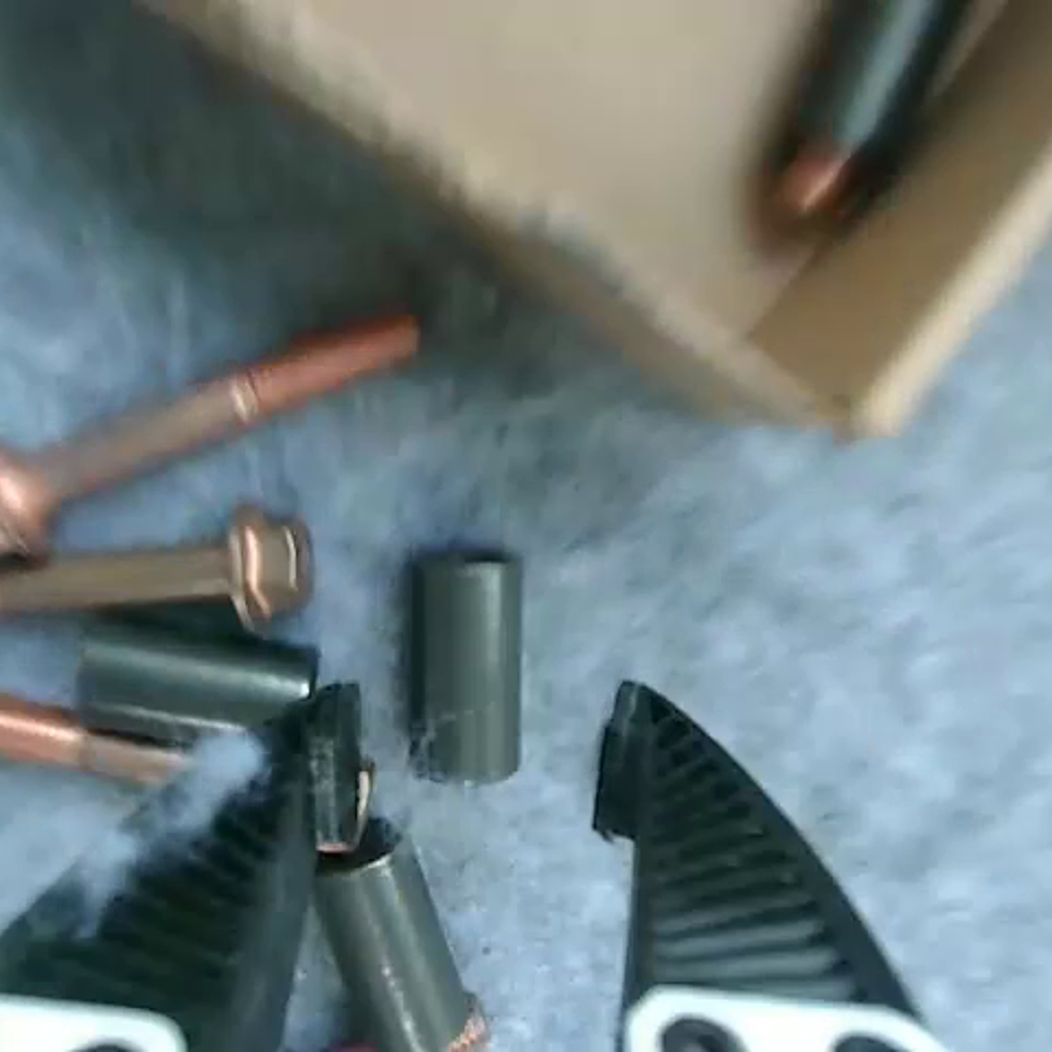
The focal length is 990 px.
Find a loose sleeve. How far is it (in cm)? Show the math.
Location: (467, 658)
Endpoints: (462, 549), (462, 781)
Apparent size = 781 - 549 = 232 px
Physical size ≈ 3.5 cm
Depth = focal length * physical size / apparent size = 990 * 3.5 / 232 = 14.9 cm
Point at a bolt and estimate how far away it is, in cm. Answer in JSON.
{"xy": [5, 726], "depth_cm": 15.2}
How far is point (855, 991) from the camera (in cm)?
8.3
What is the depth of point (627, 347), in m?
0.145
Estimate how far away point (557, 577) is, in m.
0.158
